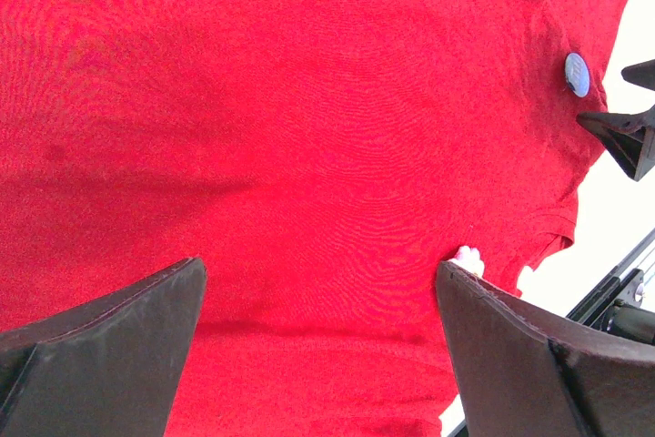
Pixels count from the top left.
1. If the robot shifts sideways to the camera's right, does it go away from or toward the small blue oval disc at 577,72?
toward
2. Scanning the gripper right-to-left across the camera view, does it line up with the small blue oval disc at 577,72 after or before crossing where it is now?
before
